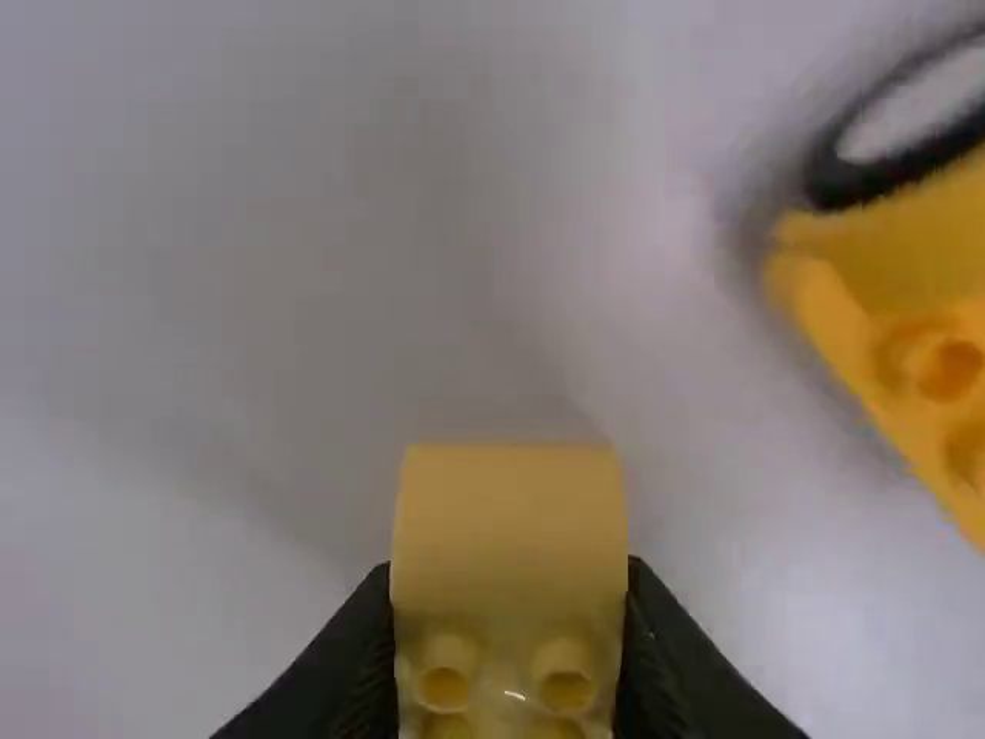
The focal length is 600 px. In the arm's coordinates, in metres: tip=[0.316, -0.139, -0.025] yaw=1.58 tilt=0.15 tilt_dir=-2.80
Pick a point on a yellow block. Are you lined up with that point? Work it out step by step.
Yellow block: at (510, 531)
Spot straight below the gripper: (508, 593)
Offset right in the picture ≈ 0.000 m
Offset up in the picture ≈ 0.018 m
Picture right, in the arm's axes = (cos(yaw), sin(yaw)) = (cos(1.58), sin(1.58)) = (-0.009, 1.000)
Picture up, in the arm's axes = (-sin(yaw), cos(yaw)) = (-1.000, -0.009)
Move = offset right · picture right + offset up · picture up = 0.000 · (-0.009, 1.000) + 0.018 · (-1.000, -0.009) = (-0.018, 0.000) m
New position = tip + move = (0.316, -0.139) + (-0.018, 0.000) = (0.298, -0.139) m
Length of the move = √((-0.018)² + 0.000²) = 0.018 m
Lined up (within 0.02 m)? 0.018 < 0.02, so yes
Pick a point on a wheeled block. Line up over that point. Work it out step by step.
Wheeled block: at (910, 331)
Spot straight below the gripper: (508, 593)
Offset right in the picture ≈ 0.044 m
Offset up in the picture ≈ 0.047 m
Picture right, in the arm's axes = (cos(yaw), sin(yaw)) = (cos(1.58), sin(1.58)) = (-0.009, 1.000)
Picture up, in the arm's axes = (-sin(yaw), cos(yaw)) = (-1.000, -0.009)
Move = offset right · picture right + offset up · picture up = 0.044 · (-0.009, 1.000) + 0.047 · (-1.000, -0.009) = (-0.047, 0.044) m
New position = tip + move = (0.316, -0.139) + (-0.047, 0.044) = (0.269, -0.095) m
Length of the move = √((-0.047)² + 0.044²) = 0.064 m
Lined up already (within 0.02 m)? 0.064 ≥ 0.02, so no
